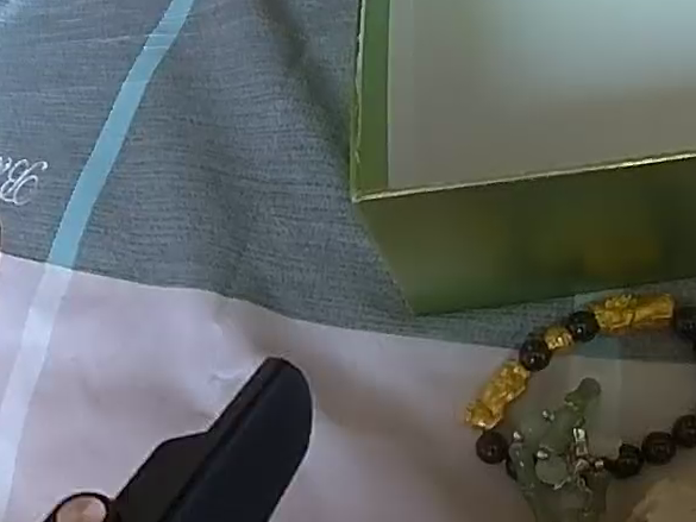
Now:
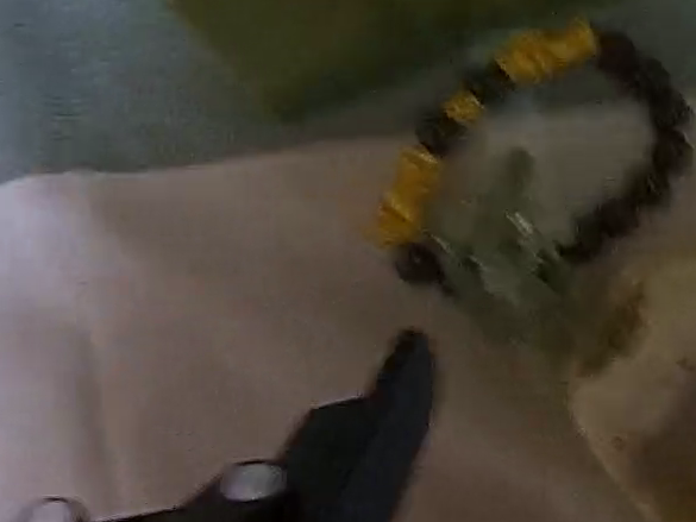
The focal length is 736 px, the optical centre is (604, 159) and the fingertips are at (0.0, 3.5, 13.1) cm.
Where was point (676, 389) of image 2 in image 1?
out of view
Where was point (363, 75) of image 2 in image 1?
[487, 296]
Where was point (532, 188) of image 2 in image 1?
[594, 412]
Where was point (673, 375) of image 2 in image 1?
out of view
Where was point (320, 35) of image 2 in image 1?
[460, 256]
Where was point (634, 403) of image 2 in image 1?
out of view
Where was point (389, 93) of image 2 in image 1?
[504, 314]
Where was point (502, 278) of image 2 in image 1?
[555, 474]
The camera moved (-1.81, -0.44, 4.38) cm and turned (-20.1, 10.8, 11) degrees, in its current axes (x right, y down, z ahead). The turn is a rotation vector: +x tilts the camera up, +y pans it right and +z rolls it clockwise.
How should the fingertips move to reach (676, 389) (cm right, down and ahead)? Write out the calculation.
In image 1: out of view, so can't triangulate
Depth ≈ 13.4 cm
Right of the camera ≈ 1.4 cm
Down from the camera ≈ 4.4 cm
From the fingertips = (right, down, depth) − fingertips = (1.4, 4.4, 13.4) − (0.0, 3.5, 13.1) = (1.4, 0.9, 0.3) cm
Between the fingers? yes
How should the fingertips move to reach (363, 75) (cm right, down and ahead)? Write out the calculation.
In image 1: (487, 296)
Lens distortion: too large to triangulate
Depth ≈ 16.3 cm
Right of the camera ≈ -5.6 cm
Down from the camera ≈ -1.9 cm
From the fingertips = (right, down, depth) − fingertips = (-5.6, -1.9, 16.3) − (0.0, 3.5, 13.1) = (-5.6, -5.4, 3.2) cm
Between the fingers? no
